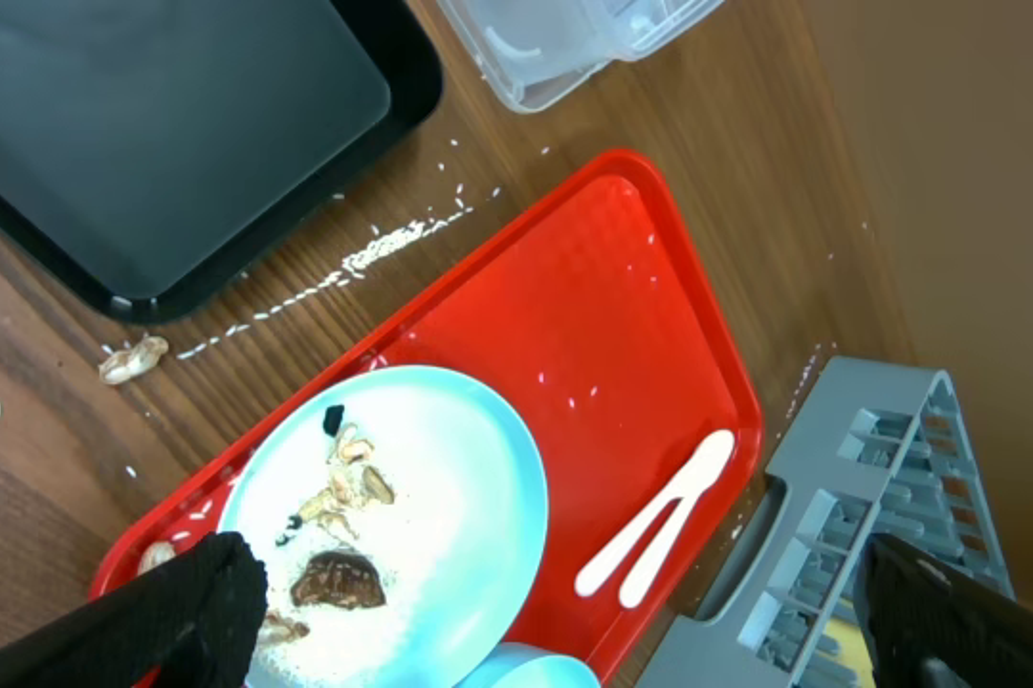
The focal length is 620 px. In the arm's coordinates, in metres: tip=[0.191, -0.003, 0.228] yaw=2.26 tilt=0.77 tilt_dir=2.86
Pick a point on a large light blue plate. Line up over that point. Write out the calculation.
Large light blue plate: at (419, 408)
Spot straight below the gripper: (227, 393)
Error right in the image ≈ 0.092 m
Error up in the image ≈ -0.014 m
Image right, in the arm's axes = (cos(yaw), sin(yaw)) = (cos(2.26), sin(2.26)) = (-0.636, 0.772)
Image up, in the arm's axes = (-sin(yaw), cos(yaw)) = (-0.772, -0.636)
Move = error right × image right + error up × image up = 0.092 × (-0.636, 0.772) + (-0.014) × (-0.772, -0.636) = (-0.048, 0.080) m
Goal = tip + move = (0.191, -0.003) + (-0.048, 0.080) = (0.143, 0.077) m
Length of the move = √((-0.048)² + 0.080²) = 0.093 m
Lined up before the move (within 0.02 m)? 0.093 ≥ 0.02, so no
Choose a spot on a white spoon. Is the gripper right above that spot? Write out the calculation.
White spoon: at (697, 474)
Spot straight below the gripper: (227, 393)
Error right in the image ≈ 0.326 m
Error up in the image ≈ -0.087 m
Image right, in the arm's axes = (cos(yaw), sin(yaw)) = (cos(2.26), sin(2.26)) = (-0.636, 0.772)
Image up, in the arm's axes = (-sin(yaw), cos(yaw)) = (-0.772, -0.636)
Move = error right × image right + error up × image up = 0.326 × (-0.636, 0.772) + (-0.087) × (-0.772, -0.636) = (-0.140, 0.307) m
Goal = tip + move = (0.191, -0.003) + (-0.140, 0.307) = (0.051, 0.304) m
Length of the move = √((-0.140)² + 0.307²) = 0.337 m
Lined up (within 0.02 m)? 0.337 ≥ 0.02, so no
